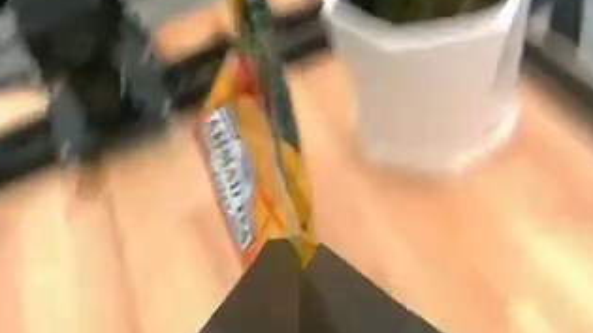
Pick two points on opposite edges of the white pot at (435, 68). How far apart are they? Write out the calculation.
True span: about 11.8 cm
Edges: (347, 66), (519, 64)
Span in pixels = sqrt((519 - 347)^2 + (66 - 64)^2) = 172 px
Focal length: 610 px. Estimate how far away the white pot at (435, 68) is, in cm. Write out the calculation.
Distance = focal length * true span / span in pixels = 610 * 11.8 / 172 = 41.8 cm
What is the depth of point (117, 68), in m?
0.588
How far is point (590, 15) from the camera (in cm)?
181.0
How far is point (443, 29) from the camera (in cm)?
38.3
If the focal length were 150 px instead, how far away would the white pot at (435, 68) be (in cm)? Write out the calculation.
Distance = focal length * true span / span in pixels = 150 * 11.8 / 172 = 10.3 cm
